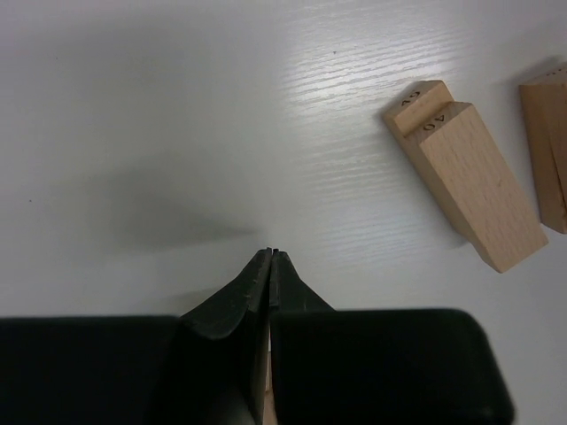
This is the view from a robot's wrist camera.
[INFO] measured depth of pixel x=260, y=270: 11.3 centimeters
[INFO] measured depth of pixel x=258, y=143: 15.2 centimeters
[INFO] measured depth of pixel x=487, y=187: 13.6 centimeters
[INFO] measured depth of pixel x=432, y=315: 3.4 centimeters
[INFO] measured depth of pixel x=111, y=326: 3.3 centimeters
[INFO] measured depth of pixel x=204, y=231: 16.5 centimeters
